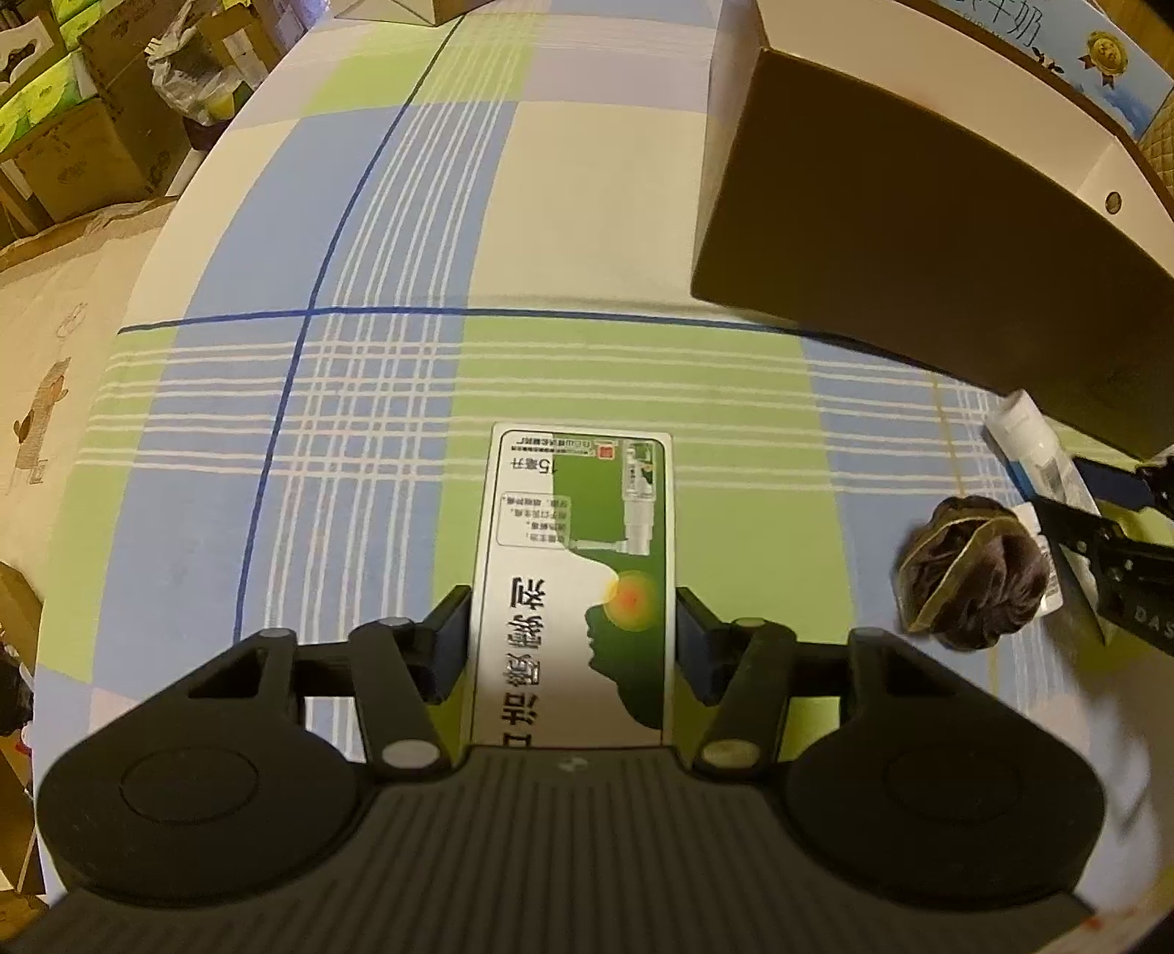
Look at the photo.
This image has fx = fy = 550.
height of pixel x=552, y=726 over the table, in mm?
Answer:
About 36 millimeters
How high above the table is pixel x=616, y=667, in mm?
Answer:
About 37 millimeters
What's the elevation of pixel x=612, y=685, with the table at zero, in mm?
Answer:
About 37 millimeters
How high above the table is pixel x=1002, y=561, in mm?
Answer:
About 49 millimeters
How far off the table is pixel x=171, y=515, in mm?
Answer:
About 0 millimeters
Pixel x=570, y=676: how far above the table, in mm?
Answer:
About 37 millimeters
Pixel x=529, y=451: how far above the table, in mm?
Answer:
About 37 millimeters
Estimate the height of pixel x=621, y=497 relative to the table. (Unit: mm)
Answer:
About 37 millimeters
